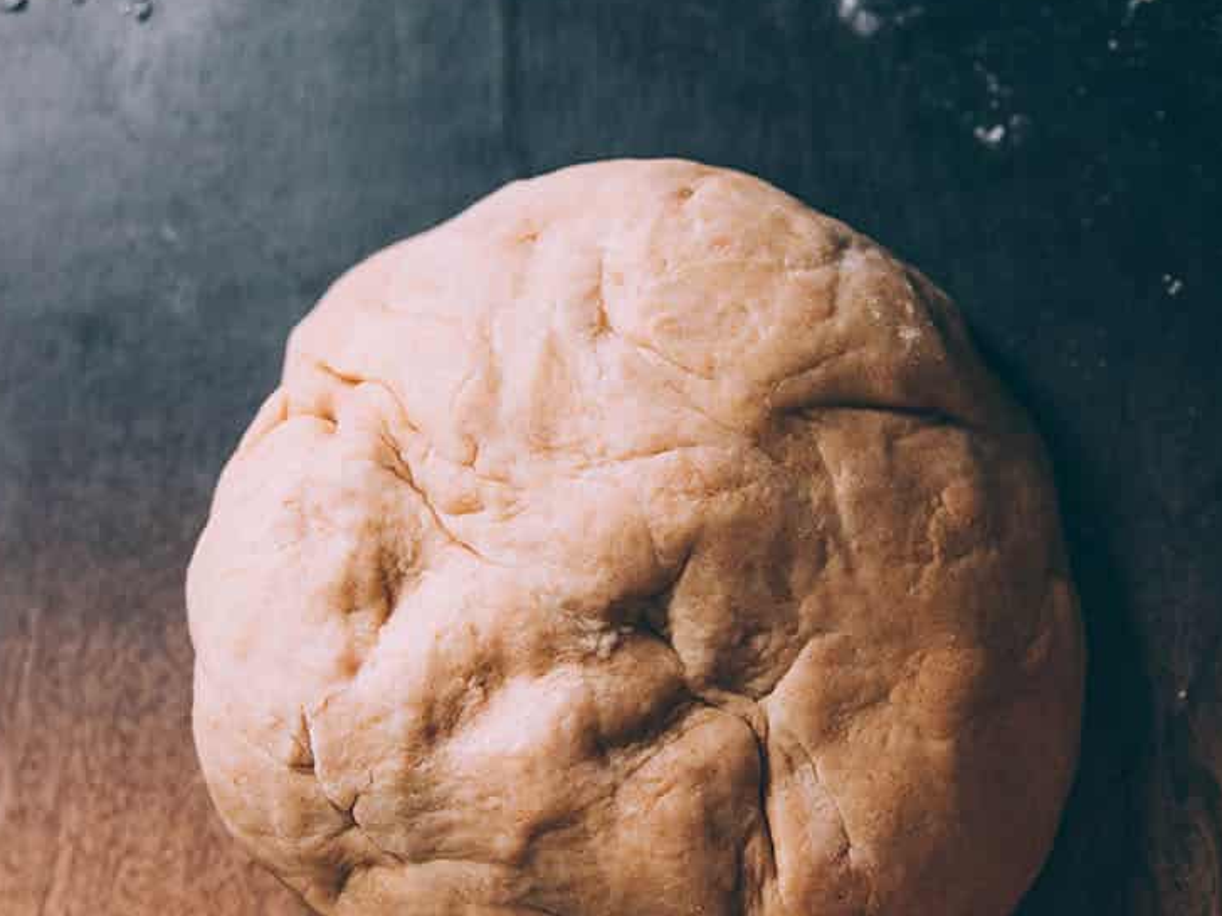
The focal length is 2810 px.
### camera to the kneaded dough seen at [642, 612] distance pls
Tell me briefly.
15.8 inches from the camera.

